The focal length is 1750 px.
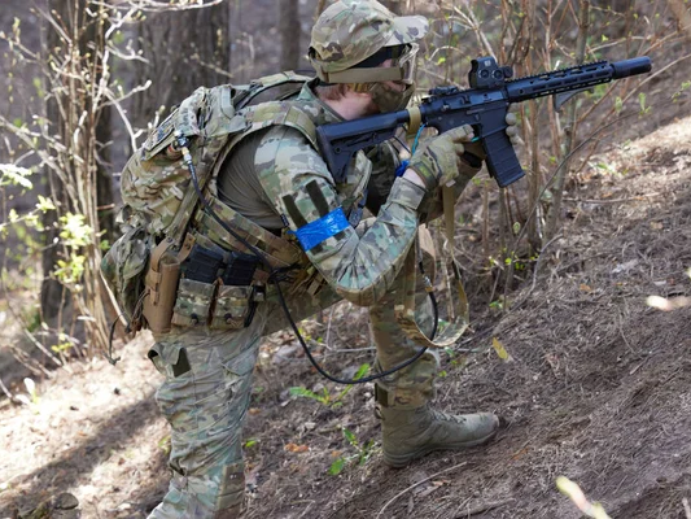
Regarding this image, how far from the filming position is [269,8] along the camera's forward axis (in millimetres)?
28838

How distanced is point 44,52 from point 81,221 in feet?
6.85

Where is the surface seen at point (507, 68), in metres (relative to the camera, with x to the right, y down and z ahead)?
(0.63, -0.74, 6.79)

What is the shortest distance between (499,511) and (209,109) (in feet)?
6.19

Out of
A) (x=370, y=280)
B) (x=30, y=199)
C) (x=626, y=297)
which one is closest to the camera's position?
(x=370, y=280)

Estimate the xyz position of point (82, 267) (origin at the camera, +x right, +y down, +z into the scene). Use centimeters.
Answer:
(-179, 6, 1193)

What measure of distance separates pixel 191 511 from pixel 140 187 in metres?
1.25

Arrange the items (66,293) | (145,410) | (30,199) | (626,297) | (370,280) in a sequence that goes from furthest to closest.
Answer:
1. (30,199)
2. (66,293)
3. (145,410)
4. (626,297)
5. (370,280)

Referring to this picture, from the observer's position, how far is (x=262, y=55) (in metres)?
24.8

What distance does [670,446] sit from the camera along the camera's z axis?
618 cm

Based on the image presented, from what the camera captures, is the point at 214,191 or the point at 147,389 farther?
the point at 147,389

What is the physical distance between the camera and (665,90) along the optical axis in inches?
495

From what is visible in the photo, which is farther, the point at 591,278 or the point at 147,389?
the point at 147,389

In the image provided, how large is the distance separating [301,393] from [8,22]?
2075cm

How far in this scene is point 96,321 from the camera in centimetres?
1250

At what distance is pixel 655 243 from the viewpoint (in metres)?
9.09

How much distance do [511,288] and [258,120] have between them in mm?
3874

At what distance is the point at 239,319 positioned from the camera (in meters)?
6.69

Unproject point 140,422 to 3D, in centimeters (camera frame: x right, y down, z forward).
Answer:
(-129, 103, 1107)

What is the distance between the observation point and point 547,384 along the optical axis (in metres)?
8.13

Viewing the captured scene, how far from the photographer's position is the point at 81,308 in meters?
12.5

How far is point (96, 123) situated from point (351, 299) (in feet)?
21.6

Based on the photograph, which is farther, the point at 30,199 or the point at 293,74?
the point at 30,199
